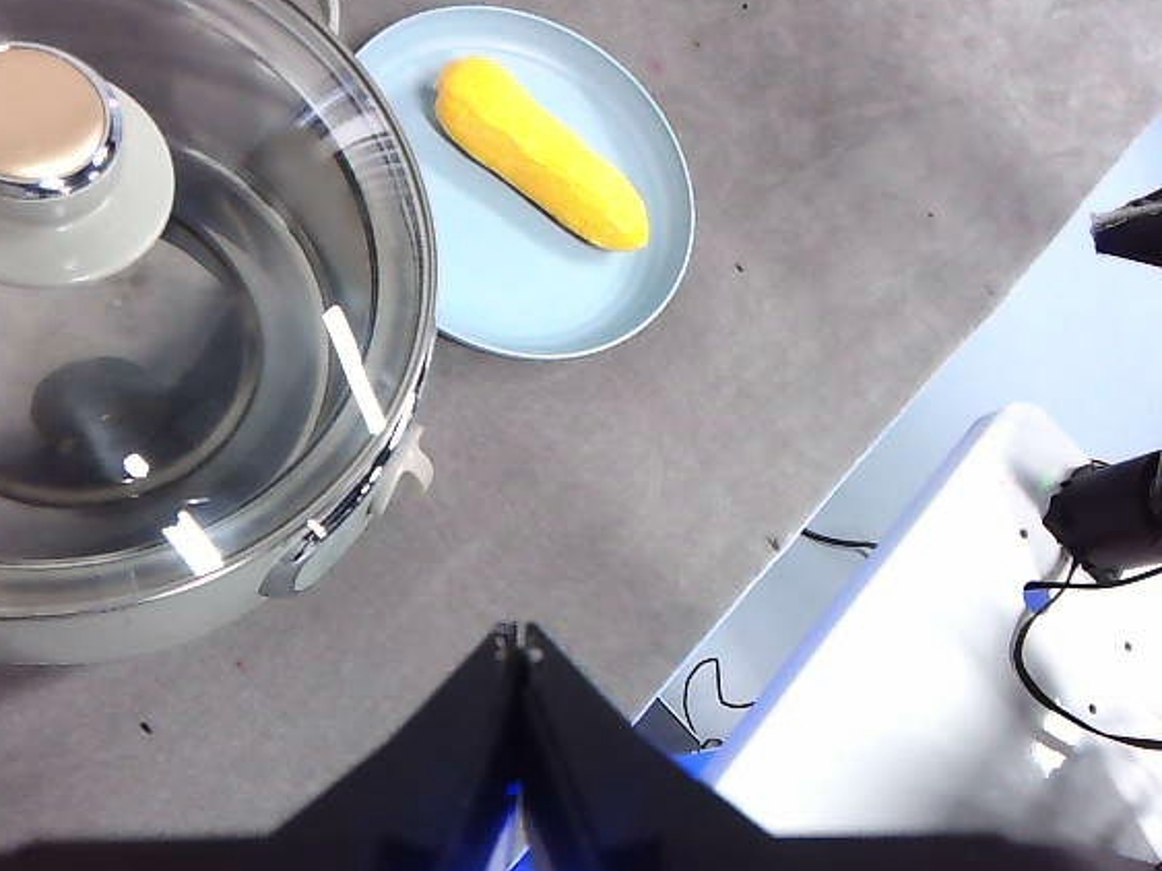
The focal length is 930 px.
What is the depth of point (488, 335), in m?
0.473
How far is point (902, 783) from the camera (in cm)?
49.8
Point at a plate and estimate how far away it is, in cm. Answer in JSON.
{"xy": [502, 279], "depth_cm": 48.3}
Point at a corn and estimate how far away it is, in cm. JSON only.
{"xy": [539, 153], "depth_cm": 47.1}
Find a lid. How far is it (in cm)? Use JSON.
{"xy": [110, 302], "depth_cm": 36.1}
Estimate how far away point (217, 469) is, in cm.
35.2
